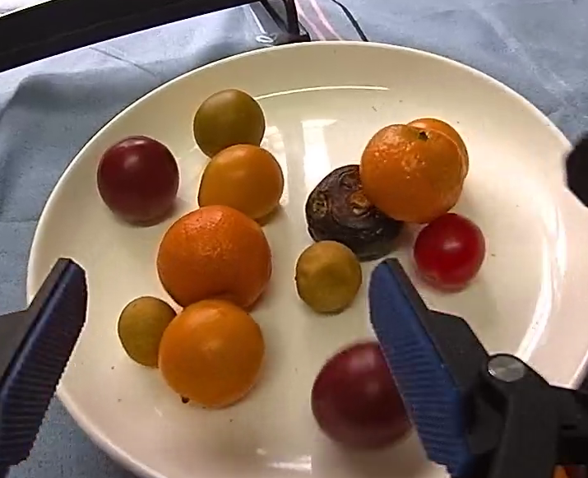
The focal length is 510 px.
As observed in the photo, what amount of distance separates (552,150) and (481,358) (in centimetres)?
17.3

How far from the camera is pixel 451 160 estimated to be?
0.192m

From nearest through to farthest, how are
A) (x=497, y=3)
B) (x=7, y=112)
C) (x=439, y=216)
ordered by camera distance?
1. (x=439, y=216)
2. (x=7, y=112)
3. (x=497, y=3)

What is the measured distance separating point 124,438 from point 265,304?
0.274 ft

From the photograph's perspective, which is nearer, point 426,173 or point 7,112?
point 426,173

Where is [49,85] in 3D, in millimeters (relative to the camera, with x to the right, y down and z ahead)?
(-179, -108, 327)

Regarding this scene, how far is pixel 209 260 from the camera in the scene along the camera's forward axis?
0.184 m

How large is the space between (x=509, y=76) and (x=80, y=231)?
11.19 inches

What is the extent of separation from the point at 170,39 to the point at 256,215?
21.9 centimetres

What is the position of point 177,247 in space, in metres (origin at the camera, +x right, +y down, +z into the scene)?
(-0.043, 0.004, 0.185)

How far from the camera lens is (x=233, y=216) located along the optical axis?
0.193 metres

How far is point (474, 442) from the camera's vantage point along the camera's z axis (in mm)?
73

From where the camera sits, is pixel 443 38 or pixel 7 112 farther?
pixel 443 38

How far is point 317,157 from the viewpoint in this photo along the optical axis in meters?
0.265

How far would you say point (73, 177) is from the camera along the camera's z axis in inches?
9.16

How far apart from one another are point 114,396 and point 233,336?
0.177 feet

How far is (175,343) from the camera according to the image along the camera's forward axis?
0.168 metres

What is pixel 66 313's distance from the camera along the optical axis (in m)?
0.102

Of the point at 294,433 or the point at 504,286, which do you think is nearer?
the point at 294,433

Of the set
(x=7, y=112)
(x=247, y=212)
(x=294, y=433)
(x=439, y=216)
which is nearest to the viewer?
(x=294, y=433)

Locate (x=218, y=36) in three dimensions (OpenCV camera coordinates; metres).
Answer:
(-0.057, -0.156, 0.366)

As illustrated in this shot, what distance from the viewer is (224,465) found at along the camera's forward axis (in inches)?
6.40

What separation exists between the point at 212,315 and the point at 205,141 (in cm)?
11.1
